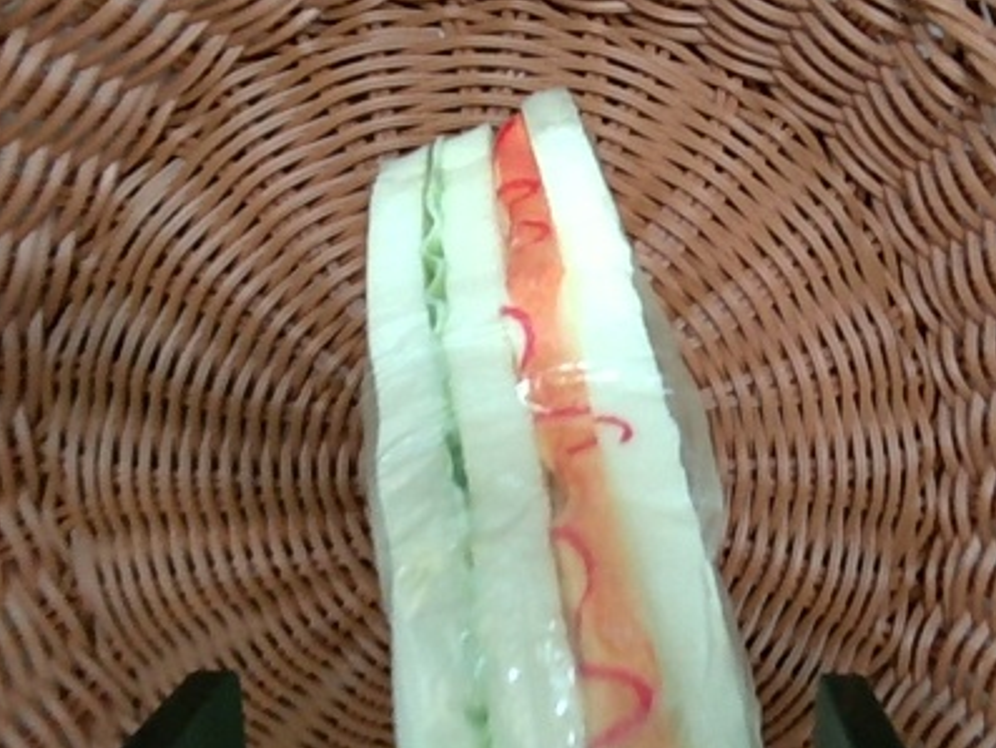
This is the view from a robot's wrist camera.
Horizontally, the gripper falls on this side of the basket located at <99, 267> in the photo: right
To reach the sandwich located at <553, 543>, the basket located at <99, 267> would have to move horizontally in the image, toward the right.
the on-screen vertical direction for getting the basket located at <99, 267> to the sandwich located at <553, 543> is down
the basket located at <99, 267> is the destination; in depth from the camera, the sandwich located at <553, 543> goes farther
